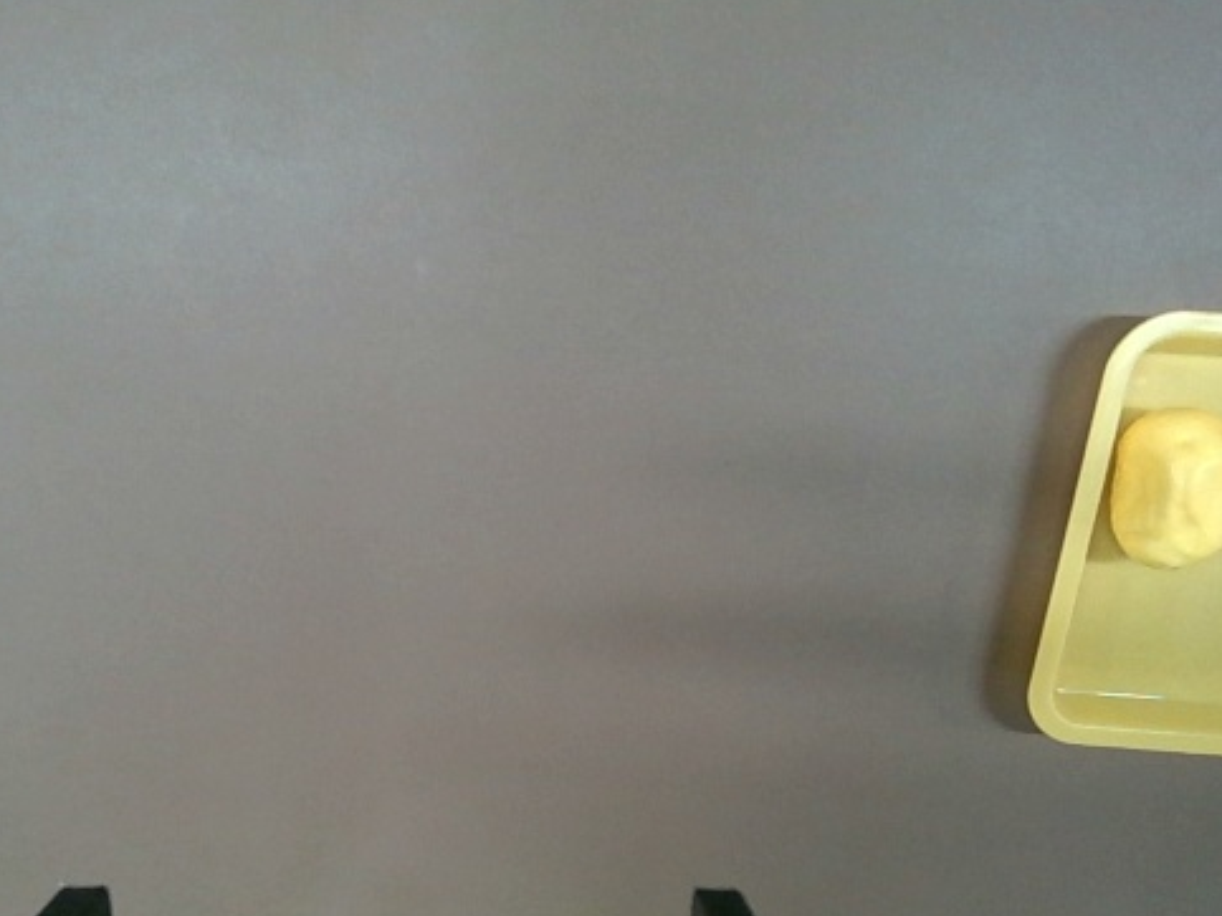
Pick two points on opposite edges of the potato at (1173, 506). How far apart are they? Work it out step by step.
Physical size ≈ 9.1 cm
Endpoints: (1164, 568), (1189, 408)
Apparent size = sqrt((1189 - 1164)^2 + (568 - 408)^2) = 162 px
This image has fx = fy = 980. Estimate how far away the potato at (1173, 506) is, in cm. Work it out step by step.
Depth = focal length * physical size / apparent size = 980 * 9.1 / 162 = 55.0 cm
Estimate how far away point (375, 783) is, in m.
0.67
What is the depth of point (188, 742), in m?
0.68
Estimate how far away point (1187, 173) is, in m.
0.53
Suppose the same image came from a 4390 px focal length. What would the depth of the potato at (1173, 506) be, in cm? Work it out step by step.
Depth = focal length * physical size / apparent size = 4390 * 9.1 / 162 = 246.6 cm
